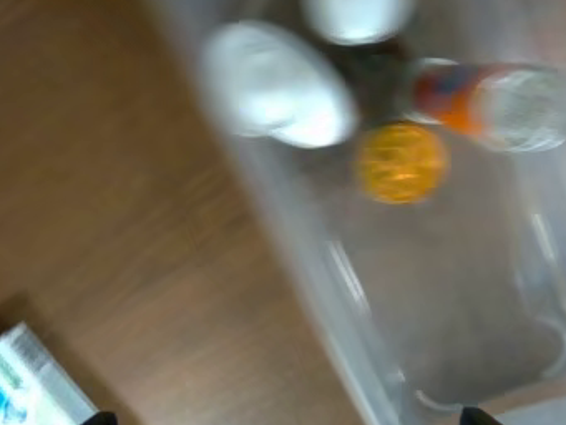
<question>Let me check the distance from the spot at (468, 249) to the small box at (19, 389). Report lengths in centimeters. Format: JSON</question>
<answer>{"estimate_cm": 29.7}</answer>
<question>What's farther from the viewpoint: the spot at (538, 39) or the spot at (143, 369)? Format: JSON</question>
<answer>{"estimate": "spot at (143, 369)"}</answer>
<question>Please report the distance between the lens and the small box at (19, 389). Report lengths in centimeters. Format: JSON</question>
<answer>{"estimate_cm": 34.1}</answer>
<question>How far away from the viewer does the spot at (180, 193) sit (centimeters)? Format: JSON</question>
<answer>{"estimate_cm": 33.1}</answer>
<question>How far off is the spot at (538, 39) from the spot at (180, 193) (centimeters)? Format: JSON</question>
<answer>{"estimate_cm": 21.9}</answer>
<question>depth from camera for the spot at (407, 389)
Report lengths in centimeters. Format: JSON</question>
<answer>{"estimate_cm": 34.6}</answer>
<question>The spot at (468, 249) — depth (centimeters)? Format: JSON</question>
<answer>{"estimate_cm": 32.1}</answer>
